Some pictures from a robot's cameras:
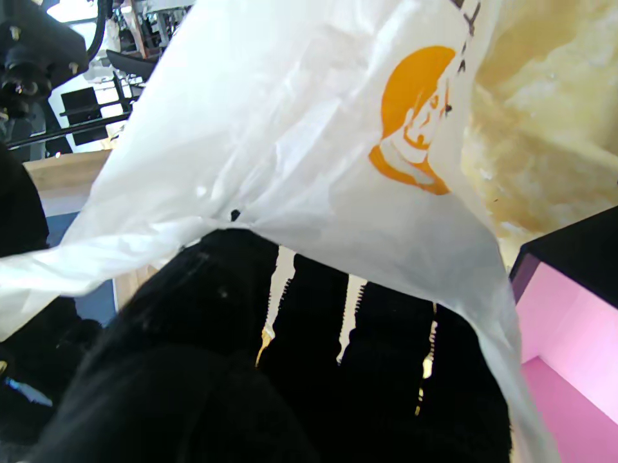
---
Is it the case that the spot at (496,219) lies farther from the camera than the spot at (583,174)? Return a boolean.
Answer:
True
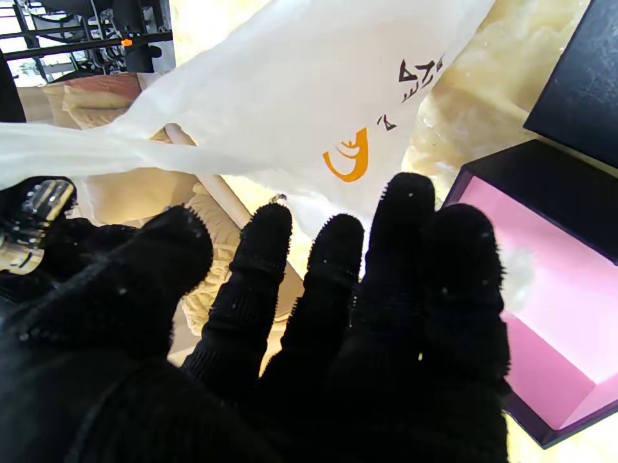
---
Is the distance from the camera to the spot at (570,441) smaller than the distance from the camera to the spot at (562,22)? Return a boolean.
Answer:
False
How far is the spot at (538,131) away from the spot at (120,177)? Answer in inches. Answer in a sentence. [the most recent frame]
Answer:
The distance from the spot at (538,131) to the spot at (120,177) is 27.1 inches.
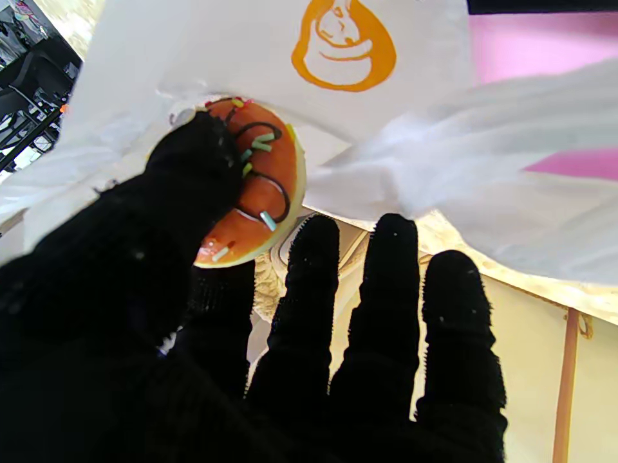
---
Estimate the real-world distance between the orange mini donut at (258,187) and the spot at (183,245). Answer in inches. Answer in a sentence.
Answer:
Measured in 3D, the distance from the orange mini donut at (258,187) to the spot at (183,245) is 1.5 inches.
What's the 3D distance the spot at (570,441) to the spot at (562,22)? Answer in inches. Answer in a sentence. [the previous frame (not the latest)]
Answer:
The estimated distance from the spot at (562,22) to the spot at (570,441) is 11.9 inches.
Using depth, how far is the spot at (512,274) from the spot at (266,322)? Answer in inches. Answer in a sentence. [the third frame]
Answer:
The vector from the spot at (512,274) to the spot at (266,322) has a length of 12.0 inches.
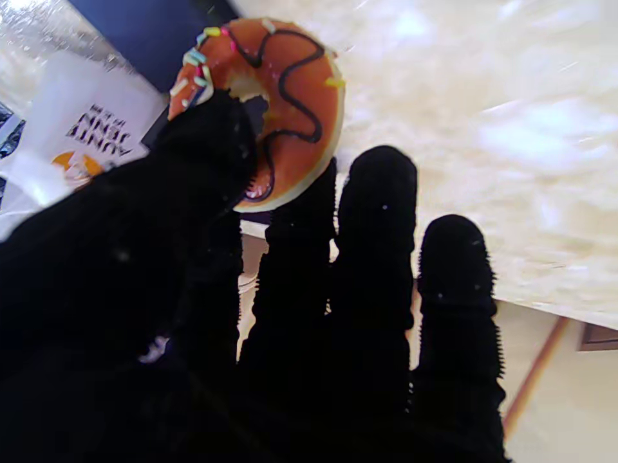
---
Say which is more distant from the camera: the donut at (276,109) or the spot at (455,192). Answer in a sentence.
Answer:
When the donut at (276,109) and the spot at (455,192) are compared by camera distance, the farther is the spot at (455,192).
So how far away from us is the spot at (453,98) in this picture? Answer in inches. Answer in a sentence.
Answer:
From where the picture was taken, the spot at (453,98) is about 8.8 inches away.
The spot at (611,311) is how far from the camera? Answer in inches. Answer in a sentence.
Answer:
From the viewpoint of this photo, the spot at (611,311) is 14.2 inches away.
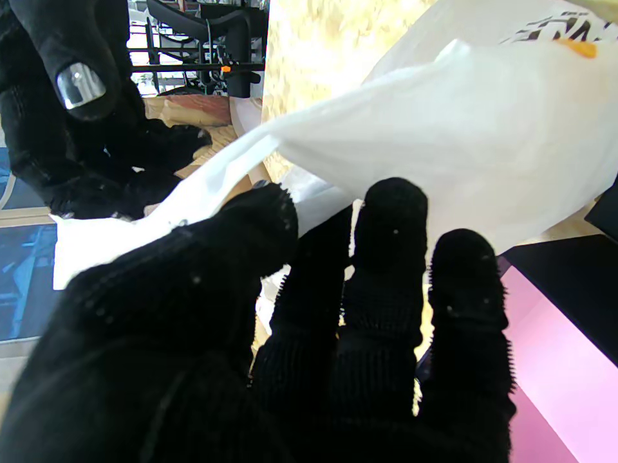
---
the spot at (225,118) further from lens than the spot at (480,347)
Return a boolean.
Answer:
True
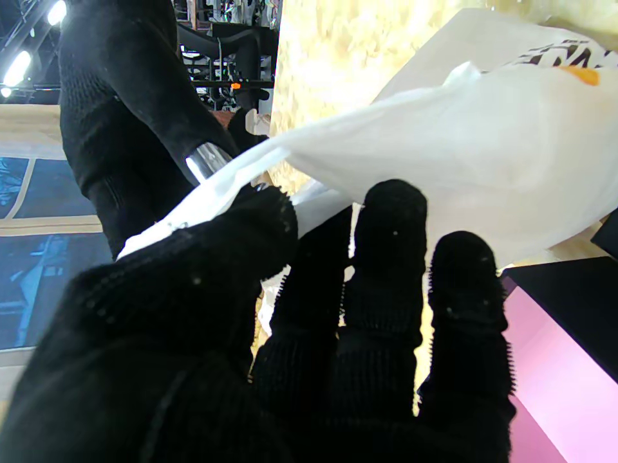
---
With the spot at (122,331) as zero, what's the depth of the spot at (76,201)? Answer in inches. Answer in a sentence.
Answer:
The front-to-back separation from the spot at (122,331) back to the spot at (76,201) is 24.5 inches.
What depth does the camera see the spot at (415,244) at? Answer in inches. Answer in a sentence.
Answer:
In this image, the depth of the spot at (415,244) is roughly 4.5 inches.
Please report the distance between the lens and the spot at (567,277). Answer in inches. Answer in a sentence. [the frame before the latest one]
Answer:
The spot at (567,277) appears at a camera distance of 7.1 inches.
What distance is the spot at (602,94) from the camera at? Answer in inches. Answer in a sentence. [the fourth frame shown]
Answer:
The z-distance from the camera to the spot at (602,94) is 7.4 inches.
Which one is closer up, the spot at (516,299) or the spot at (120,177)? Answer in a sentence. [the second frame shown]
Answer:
Comparing the spot at (516,299) with the spot at (120,177), the nearer to the camera is the spot at (516,299).
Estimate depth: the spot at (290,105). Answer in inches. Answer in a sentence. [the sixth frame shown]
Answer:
The distance from the camera to the spot at (290,105) comes out to 28.6 inches.
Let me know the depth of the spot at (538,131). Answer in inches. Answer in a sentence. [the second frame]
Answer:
The spot at (538,131) is at a depth of 8.7 inches.
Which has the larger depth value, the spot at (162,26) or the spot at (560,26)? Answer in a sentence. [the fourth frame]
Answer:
Between the spot at (162,26) and the spot at (560,26), the one lying at greater depth is the spot at (162,26).
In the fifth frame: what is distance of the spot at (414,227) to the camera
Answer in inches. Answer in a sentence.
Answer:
The distance from the camera to the spot at (414,227) is 4.2 inches.
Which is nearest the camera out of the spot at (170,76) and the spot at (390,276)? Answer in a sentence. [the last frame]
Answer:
Of the spot at (170,76) and the spot at (390,276), the camera is closer to the spot at (390,276).
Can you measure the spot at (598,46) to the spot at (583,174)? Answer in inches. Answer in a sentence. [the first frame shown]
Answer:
The segment joining the spot at (598,46) and the spot at (583,174) has a length of 2.4 inches.
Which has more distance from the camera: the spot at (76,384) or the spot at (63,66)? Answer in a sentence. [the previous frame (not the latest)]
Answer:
Between the spot at (63,66) and the spot at (76,384), the more distant from the lens is the spot at (63,66).
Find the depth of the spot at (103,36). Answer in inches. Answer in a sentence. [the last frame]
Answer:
The spot at (103,36) sits 5.6 inches from the camera.
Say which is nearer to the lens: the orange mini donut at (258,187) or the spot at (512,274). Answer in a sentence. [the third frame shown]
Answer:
Between the spot at (512,274) and the orange mini donut at (258,187), the nearer to the camera turns out to be the orange mini donut at (258,187).
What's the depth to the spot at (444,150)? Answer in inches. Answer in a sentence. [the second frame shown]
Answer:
Seen from the camera, the spot at (444,150) lies at a depth of 12.0 inches.
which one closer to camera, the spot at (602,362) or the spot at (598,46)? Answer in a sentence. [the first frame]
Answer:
In the depth comparison of the spot at (602,362) and the spot at (598,46), the closer one is the spot at (598,46).
